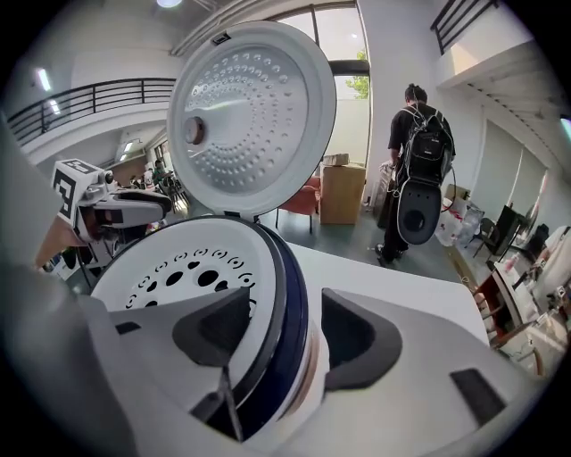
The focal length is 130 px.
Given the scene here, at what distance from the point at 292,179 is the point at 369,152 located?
9.009ft

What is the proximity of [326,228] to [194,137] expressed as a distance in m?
1.815

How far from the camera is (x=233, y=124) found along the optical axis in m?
0.144

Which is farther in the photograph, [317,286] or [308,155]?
[317,286]

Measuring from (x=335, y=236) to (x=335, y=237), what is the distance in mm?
34

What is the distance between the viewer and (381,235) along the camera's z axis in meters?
1.618

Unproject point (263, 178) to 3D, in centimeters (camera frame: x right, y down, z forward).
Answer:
(-2.8, -5.7, 16.3)

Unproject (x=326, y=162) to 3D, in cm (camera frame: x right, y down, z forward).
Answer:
(52.1, -76.8, 158.6)

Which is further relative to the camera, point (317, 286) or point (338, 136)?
point (338, 136)

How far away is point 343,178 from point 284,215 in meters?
1.051

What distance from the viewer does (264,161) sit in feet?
0.504

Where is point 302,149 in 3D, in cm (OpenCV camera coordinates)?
(1.8, -7.7, 13.0)

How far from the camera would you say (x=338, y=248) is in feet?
4.925

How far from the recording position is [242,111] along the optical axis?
13.3 centimetres

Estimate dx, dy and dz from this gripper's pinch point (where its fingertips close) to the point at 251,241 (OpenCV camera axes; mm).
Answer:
(-25, -36, 16)

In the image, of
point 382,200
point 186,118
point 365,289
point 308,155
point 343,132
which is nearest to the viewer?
point 308,155

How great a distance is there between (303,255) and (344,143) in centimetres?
278.0

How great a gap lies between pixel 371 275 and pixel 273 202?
1.120 ft

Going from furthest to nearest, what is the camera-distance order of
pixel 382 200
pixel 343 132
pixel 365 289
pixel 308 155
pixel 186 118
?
pixel 343 132
pixel 382 200
pixel 365 289
pixel 186 118
pixel 308 155

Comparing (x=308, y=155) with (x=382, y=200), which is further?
(x=382, y=200)

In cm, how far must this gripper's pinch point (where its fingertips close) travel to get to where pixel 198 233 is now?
11.9

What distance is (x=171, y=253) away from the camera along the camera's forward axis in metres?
0.167

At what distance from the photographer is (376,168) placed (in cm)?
210.1

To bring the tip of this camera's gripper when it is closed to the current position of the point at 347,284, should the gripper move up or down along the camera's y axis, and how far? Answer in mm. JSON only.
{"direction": "down", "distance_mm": 103}

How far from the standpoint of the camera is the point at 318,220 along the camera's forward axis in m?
2.009

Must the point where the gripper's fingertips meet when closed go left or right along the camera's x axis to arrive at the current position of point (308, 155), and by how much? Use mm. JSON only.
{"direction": "right", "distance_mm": 30}

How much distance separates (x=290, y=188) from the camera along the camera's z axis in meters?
0.147
